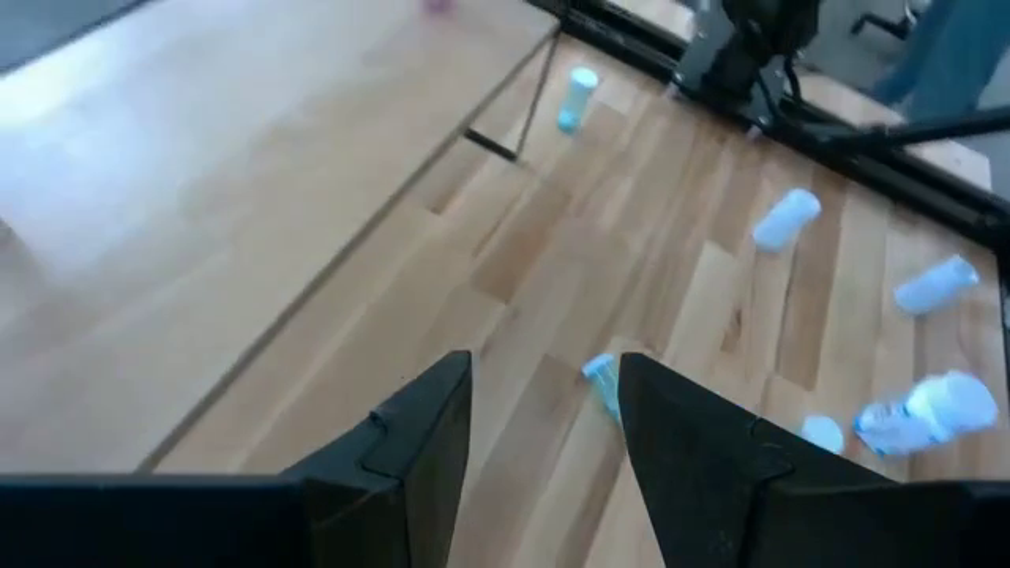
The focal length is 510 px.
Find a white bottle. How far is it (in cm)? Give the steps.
Position in the image: (949, 409)
Endpoints: (914, 387), (934, 443)
Apparent size = √((934 - 914)² + (443 - 387)²) = 59 px
True size ≈ 4.2 cm
Depth = focal length · true size / apparent size = 510 · 4.2 / 59 = 36.3 cm
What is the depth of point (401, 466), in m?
0.060
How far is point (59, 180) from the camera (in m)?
0.234
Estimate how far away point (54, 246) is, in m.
0.218
